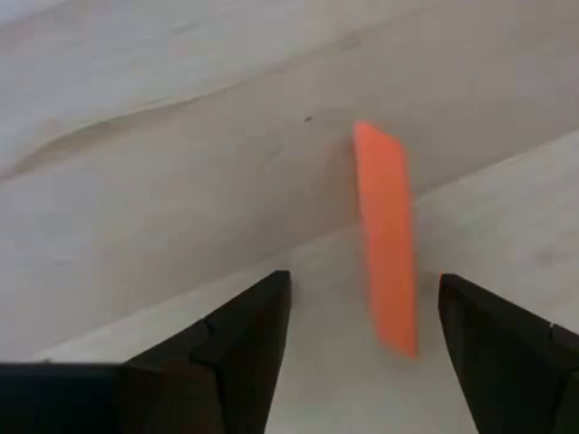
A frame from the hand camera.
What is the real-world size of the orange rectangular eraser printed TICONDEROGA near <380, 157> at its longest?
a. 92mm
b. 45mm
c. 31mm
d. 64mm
d
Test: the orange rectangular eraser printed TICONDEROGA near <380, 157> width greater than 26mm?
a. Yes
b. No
b
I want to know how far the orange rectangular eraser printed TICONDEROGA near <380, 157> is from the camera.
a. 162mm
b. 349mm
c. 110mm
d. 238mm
c
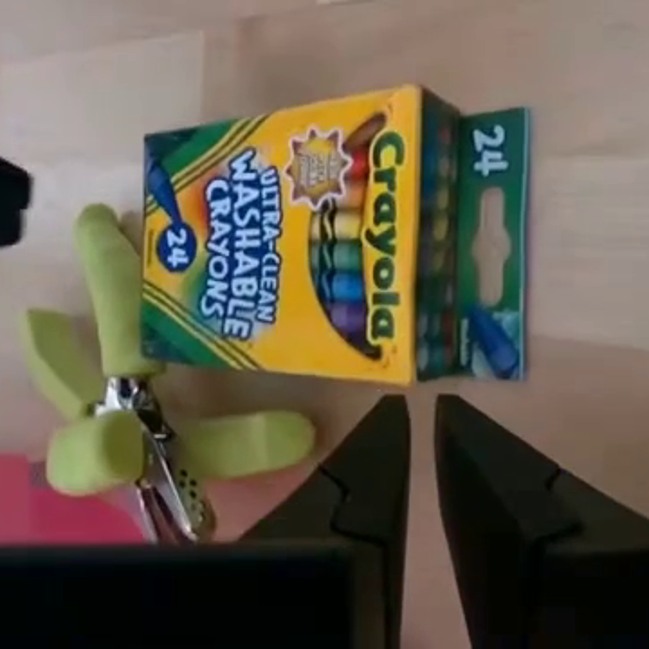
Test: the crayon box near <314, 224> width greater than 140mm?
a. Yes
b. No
b
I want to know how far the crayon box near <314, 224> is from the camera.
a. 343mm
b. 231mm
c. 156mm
c
